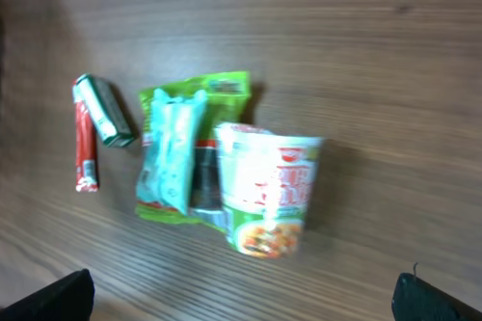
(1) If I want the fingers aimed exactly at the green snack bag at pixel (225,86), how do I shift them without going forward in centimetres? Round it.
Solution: 2cm to the left and 2cm up
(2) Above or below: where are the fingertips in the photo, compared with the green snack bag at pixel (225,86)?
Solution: below
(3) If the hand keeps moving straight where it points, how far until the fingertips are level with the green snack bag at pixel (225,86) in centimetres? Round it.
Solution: 27cm
